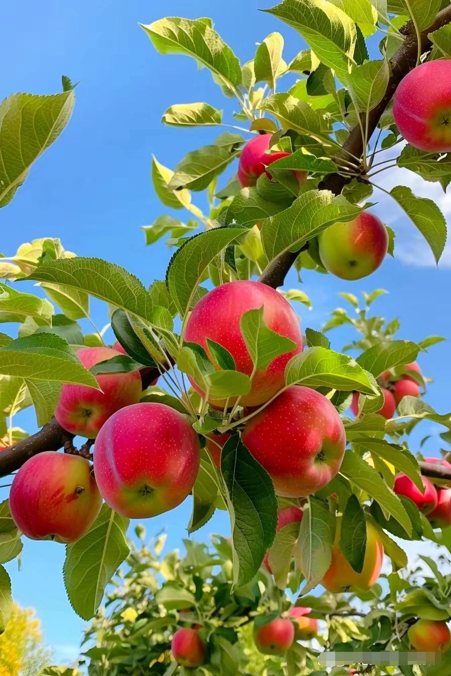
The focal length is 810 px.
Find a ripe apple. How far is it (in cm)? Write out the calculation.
Pixel: (230, 335)
Endpoints: (222, 285), (275, 393)
Apparent size = sqrt((275 - 222)^2 + (393 - 285)^2) = 120 px
Physical size ≈ 7.8 cm
Distance = focal length * physical size / apparent size = 810 * 7.8 / 120 = 52.6 cm
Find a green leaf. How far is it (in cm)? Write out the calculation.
Pixel: (248, 509)
Endpoints: (238, 437), (253, 577)
Apparent size = sqrt((253 - 238)^2 + (577 - 437)^2) = 141 px
Physical size ≈ 8.7 cm
Distance = focal length * physical size / apparent size = 810 * 8.7 / 141 = 50.0 cm
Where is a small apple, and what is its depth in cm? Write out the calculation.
Pixel: (297, 441)
Endpoints: (291, 386), (304, 495)
Apparent size = sqrt((304 - 291)^2 + (495 - 386)^2) = 110 px
Physical size ≈ 7.3 cm
Distance = focal length * physical size / apparent size = 810 * 7.3 / 110 = 53.8 cm
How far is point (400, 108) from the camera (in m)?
0.66
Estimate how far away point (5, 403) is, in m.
0.78
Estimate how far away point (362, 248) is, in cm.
76.9
